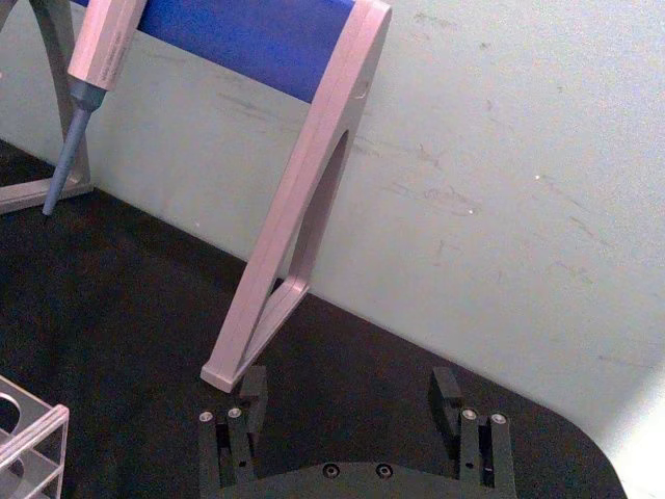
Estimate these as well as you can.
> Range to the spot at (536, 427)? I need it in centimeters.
It's roughly 38.2 centimeters from the lens.
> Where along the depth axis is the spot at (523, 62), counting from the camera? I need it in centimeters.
33.1 centimeters from the camera.
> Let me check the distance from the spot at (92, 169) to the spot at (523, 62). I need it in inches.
Just about 18.6 inches.
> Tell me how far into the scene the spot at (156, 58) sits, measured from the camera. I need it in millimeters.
Close to 422 millimeters.
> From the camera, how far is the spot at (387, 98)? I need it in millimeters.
It's roughly 370 millimeters from the lens.
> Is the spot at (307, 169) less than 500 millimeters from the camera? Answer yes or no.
Yes
